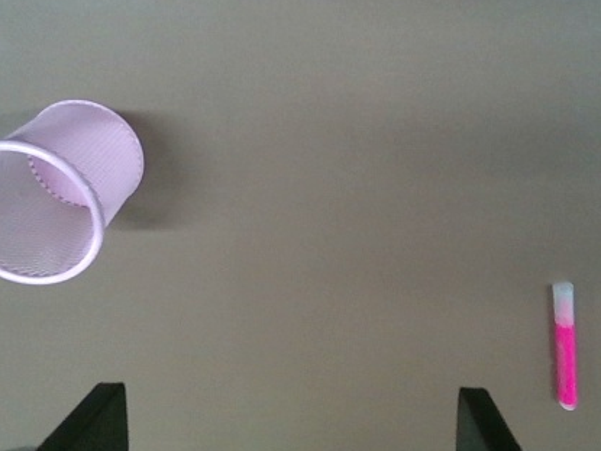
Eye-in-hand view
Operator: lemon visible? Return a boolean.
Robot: False
